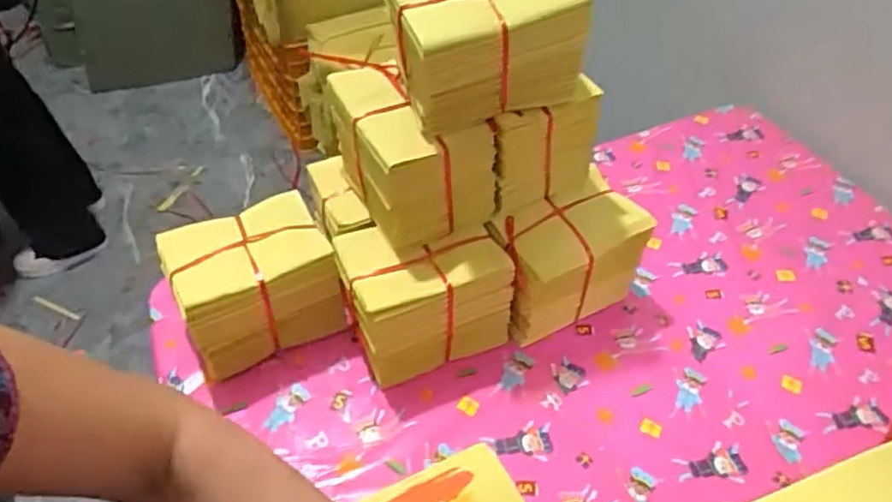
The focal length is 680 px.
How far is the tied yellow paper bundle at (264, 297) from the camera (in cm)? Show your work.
Edge pixels: (179, 310), (333, 250)
True size ≈ 18.8 cm
Size in the image = sqrt((333 - 179)^2 + (310 - 250)^2) = 165 px
Depth = focal length * true size / size in the image = 680 * 18.8 / 165 = 77.5 cm
